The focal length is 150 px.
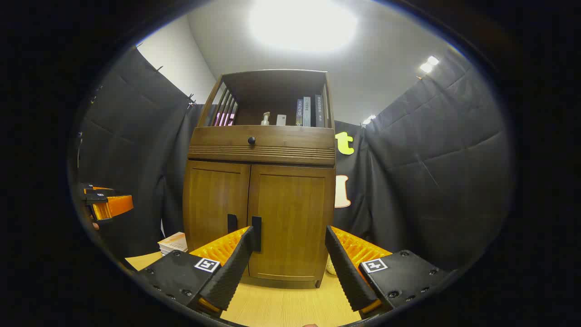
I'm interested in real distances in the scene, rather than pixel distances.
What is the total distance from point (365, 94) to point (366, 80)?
0.282 m

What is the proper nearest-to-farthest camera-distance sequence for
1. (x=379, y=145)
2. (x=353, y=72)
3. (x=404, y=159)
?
1. (x=404, y=159)
2. (x=379, y=145)
3. (x=353, y=72)

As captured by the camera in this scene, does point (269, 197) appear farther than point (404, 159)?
No

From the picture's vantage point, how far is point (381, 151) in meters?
1.058

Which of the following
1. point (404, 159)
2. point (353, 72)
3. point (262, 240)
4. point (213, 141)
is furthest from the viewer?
point (353, 72)

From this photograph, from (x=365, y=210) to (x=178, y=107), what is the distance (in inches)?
78.83

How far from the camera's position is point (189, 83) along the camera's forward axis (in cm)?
112.7

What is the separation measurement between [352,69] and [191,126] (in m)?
1.965

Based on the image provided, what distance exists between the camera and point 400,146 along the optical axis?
0.802 m

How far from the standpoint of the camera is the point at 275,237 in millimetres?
413

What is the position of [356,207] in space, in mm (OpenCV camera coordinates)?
(595, 419, 1178)

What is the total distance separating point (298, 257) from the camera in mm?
397

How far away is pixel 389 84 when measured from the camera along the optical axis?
135.7 cm

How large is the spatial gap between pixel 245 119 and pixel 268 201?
60.7 centimetres

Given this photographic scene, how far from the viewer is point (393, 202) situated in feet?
2.720

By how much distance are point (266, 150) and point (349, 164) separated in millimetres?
1044

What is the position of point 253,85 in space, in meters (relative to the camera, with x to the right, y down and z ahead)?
(-0.216, -0.529, 0.688)

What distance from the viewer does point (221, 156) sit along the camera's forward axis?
0.461 m

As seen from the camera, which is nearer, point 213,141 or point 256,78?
point 213,141

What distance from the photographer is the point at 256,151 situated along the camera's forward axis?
0.467m

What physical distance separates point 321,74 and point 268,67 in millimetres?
1373

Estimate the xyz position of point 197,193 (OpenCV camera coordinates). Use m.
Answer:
(-0.338, 0.109, 0.437)

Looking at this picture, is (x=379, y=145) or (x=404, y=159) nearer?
(x=404, y=159)
